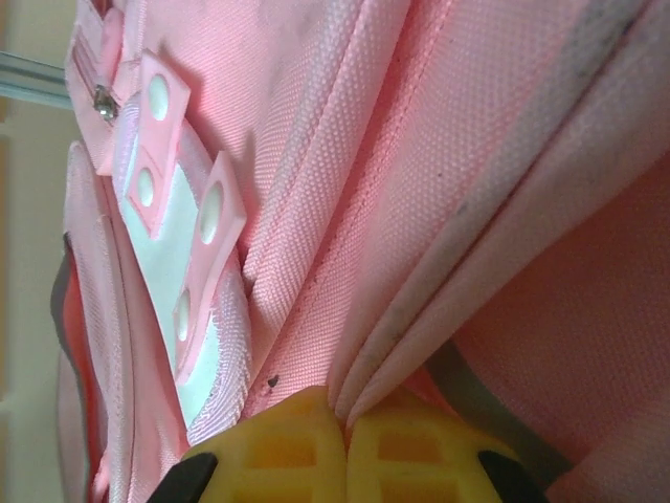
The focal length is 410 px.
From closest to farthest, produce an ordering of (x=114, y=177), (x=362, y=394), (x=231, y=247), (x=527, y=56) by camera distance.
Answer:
(x=527, y=56) < (x=362, y=394) < (x=231, y=247) < (x=114, y=177)

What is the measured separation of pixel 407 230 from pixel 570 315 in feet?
0.106

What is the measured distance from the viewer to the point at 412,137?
7.0 centimetres

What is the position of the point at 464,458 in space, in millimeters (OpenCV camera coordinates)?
(21, 33, 67)

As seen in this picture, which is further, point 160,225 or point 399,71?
point 160,225

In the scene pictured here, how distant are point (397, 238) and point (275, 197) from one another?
3.1cm

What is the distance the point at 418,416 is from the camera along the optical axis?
3.00 inches

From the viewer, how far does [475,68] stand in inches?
2.38

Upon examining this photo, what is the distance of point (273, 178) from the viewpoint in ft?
0.295

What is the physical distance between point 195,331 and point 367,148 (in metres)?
0.069

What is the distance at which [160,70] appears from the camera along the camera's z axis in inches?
5.04

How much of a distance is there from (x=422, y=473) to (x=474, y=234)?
0.038 metres

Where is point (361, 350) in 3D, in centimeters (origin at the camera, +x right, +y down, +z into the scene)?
(0.5, 1.7, 7.6)

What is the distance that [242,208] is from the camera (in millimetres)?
102

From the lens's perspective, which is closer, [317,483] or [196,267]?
[317,483]

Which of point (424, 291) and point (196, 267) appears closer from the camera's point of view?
point (424, 291)

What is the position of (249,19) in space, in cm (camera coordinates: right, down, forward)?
(-2.1, -5.8, 10.1)

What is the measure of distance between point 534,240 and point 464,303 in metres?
0.014

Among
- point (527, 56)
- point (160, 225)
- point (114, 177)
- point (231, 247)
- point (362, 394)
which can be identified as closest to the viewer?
point (527, 56)

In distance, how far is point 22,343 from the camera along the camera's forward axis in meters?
0.517

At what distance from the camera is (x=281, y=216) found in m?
0.088

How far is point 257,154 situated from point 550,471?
0.091 meters

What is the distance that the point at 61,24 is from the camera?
16.85 inches
